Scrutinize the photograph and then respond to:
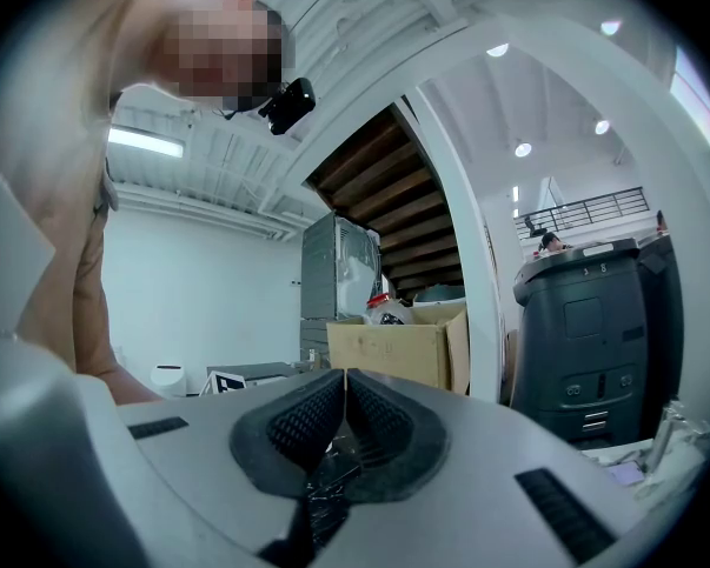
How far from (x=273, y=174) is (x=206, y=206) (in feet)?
3.651

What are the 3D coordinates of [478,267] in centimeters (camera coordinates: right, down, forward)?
(46.4, -6.1, 59.2)

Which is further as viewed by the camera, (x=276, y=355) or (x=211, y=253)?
(x=276, y=355)

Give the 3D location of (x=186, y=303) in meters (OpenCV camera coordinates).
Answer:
(-2.468, 0.303, 1.994)

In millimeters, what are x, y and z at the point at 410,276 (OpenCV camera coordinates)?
(886, -112, 2776)

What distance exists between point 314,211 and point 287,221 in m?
0.461

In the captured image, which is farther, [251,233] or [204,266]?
[251,233]

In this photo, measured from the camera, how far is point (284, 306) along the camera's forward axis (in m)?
3.074

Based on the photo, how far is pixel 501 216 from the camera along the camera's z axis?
1621 mm

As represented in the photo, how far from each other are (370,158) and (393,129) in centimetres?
39.1

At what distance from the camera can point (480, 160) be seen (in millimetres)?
1646

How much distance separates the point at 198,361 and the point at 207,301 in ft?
3.008

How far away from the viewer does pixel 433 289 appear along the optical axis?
1432mm

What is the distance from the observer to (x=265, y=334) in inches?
108.37

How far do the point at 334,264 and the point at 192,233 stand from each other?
2.651 m

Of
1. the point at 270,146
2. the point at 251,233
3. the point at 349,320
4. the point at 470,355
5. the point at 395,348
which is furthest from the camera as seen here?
the point at 251,233

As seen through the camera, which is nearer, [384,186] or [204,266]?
[384,186]

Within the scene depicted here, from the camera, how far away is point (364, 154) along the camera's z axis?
1.554 m

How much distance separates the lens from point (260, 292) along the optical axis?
2815 mm

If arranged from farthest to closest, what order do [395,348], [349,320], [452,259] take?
[452,259]
[349,320]
[395,348]

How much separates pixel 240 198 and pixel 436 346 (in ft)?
10.186

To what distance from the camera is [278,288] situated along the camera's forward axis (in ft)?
9.978

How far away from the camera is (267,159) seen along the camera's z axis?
167.9 centimetres
